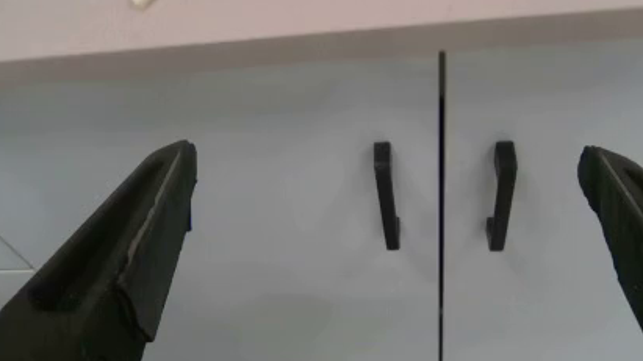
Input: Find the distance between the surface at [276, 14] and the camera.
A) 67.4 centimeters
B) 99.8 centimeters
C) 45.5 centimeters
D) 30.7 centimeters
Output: D) 30.7 centimeters
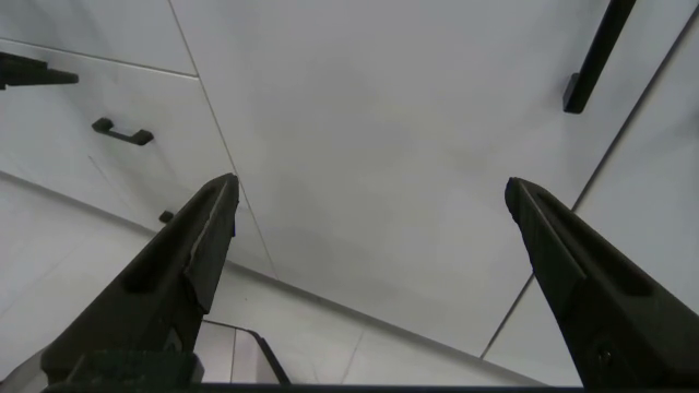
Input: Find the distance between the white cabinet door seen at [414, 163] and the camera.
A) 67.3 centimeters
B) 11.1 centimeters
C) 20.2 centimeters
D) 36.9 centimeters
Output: D) 36.9 centimeters
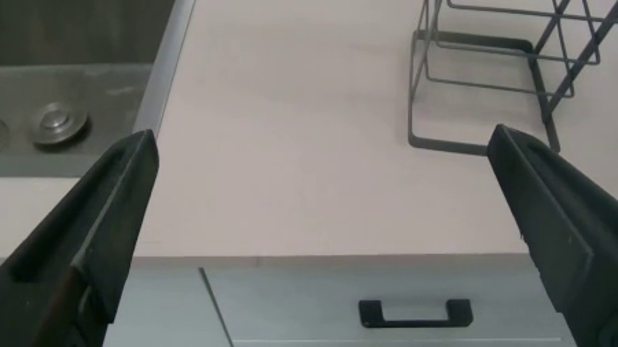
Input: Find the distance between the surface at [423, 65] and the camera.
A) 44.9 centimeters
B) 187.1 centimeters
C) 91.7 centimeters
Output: A) 44.9 centimeters
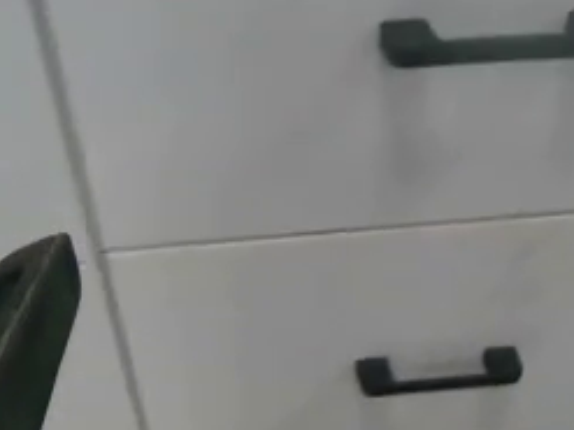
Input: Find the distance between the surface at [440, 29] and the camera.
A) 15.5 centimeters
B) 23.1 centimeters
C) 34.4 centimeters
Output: C) 34.4 centimeters
